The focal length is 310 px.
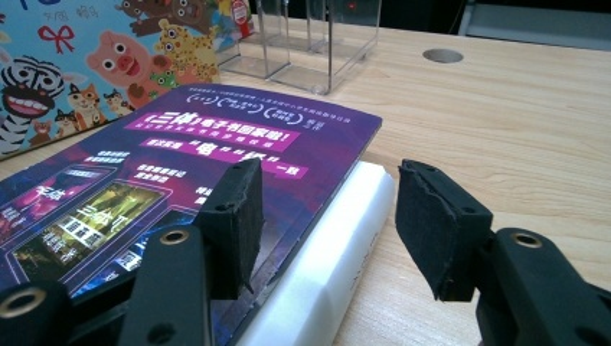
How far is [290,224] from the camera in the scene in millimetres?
145

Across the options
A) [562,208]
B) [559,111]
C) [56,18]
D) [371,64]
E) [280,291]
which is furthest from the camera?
[371,64]

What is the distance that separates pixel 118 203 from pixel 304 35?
0.404m

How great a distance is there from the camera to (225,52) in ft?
1.406

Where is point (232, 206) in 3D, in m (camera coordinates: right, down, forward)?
(-0.017, 0.008, 0.075)

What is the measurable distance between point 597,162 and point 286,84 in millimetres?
285

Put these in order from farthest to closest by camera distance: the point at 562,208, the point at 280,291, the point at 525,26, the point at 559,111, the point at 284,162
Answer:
the point at 525,26
the point at 559,111
the point at 562,208
the point at 284,162
the point at 280,291

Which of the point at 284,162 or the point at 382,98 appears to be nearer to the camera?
the point at 284,162

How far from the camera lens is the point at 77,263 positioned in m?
0.135

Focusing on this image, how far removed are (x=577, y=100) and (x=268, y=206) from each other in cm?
33.3

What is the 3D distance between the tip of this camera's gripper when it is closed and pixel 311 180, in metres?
0.055

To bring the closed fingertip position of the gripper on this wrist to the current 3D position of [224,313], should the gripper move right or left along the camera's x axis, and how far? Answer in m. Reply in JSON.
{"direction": "left", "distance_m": 0.038}

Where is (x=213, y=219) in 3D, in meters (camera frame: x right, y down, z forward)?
(-0.021, 0.011, 0.072)

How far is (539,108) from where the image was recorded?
0.968 ft

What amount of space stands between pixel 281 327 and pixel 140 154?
5.55 inches

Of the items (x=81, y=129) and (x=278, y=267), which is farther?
(x=81, y=129)

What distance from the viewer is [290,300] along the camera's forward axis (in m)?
0.124

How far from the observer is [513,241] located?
67mm

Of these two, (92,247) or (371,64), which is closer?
(92,247)

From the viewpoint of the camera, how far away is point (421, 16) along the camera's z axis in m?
1.515

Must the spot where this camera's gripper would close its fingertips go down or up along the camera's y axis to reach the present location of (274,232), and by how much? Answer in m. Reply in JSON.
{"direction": "down", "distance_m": 0.021}

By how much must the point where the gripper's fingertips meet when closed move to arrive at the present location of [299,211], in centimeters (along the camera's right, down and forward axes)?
(-1.2, 1.2, 3.8)

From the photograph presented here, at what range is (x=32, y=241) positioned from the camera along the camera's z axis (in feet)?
0.485

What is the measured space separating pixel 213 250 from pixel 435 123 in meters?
0.262

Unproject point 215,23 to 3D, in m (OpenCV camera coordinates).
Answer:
(-0.124, -0.206, 0.432)

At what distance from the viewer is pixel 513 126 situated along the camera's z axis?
0.275 meters

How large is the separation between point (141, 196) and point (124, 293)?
0.107 meters
